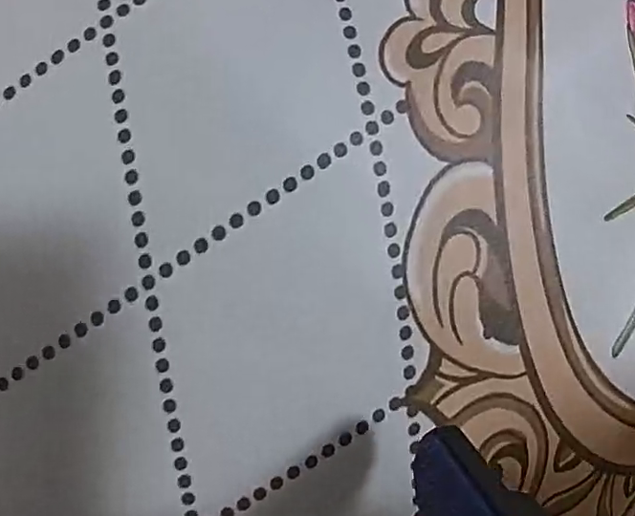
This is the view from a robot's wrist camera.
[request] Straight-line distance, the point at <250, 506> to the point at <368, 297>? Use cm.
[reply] 6.6 cm
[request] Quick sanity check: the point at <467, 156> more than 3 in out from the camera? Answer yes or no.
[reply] yes
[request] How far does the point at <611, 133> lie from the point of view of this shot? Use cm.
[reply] 16.8 cm
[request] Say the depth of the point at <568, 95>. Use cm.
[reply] 16.4 cm
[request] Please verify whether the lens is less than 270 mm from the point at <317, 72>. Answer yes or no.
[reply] yes
